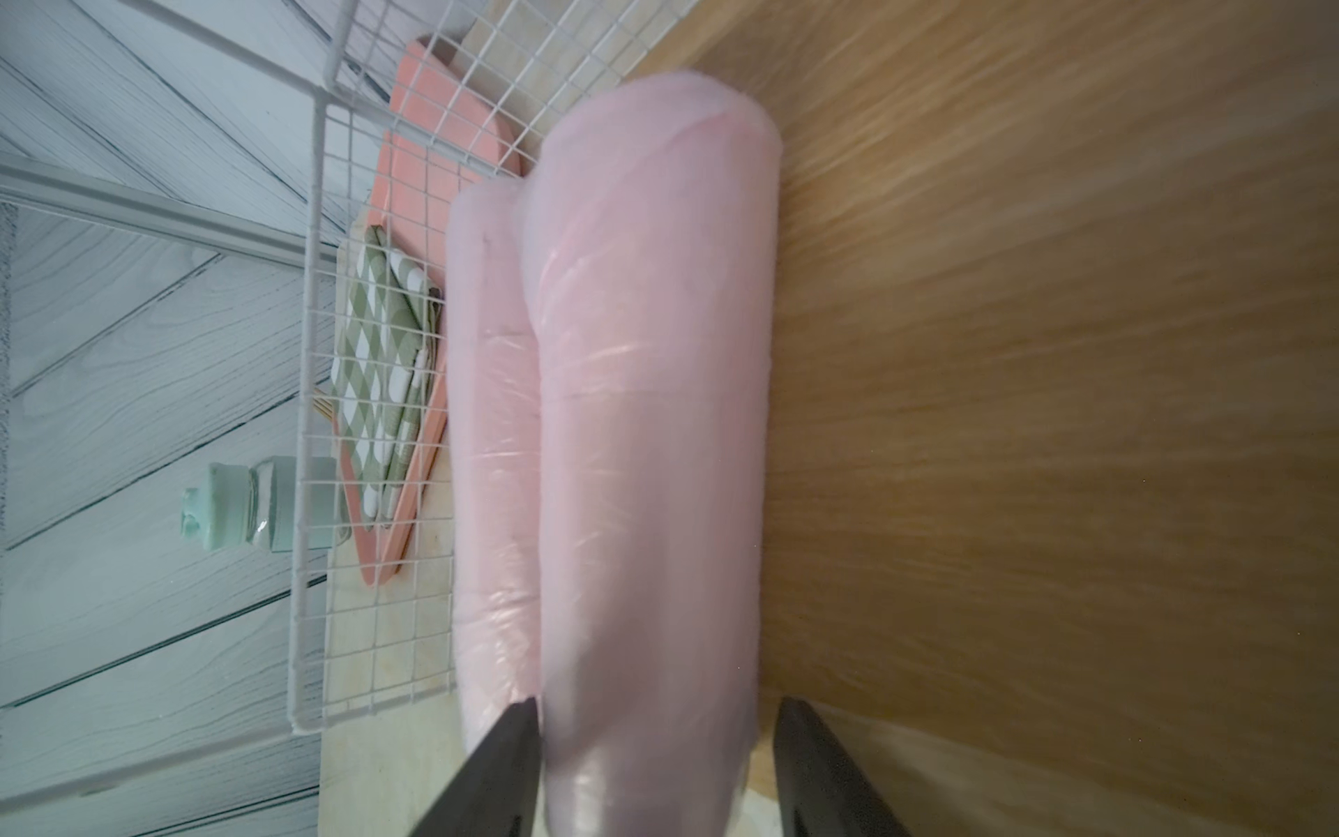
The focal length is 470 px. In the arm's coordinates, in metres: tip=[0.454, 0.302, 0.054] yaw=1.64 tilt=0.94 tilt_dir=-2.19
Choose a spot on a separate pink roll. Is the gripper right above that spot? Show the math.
Separate pink roll: at (648, 242)
Spot straight below the gripper: (663, 712)
Gap right in the picture ~ 0.018 m, ignoring height (the point only appears left of the landing spot because of the viewpoint)
Gap up in the picture ~ 0.079 m
Picture right, in the arm's axes = (cos(yaw), sin(yaw)) = (cos(1.64), sin(1.64)) = (-0.069, 0.998)
Picture up, in the arm's axes = (-sin(yaw), cos(yaw)) = (-0.998, -0.069)
Move = gap right * picture right + gap up * picture up = 0.018 * (-0.069, 0.998) + 0.079 * (-0.998, -0.069) = (-0.080, 0.013) m
Target = tip + move = (0.454, 0.302) + (-0.080, 0.013) = (0.374, 0.315) m
Distance to move = sqrt((-0.080)**2 + 0.013**2) = 0.081 m
Lined up (within 0.02 m)? 0.081 >= 0.02, so no
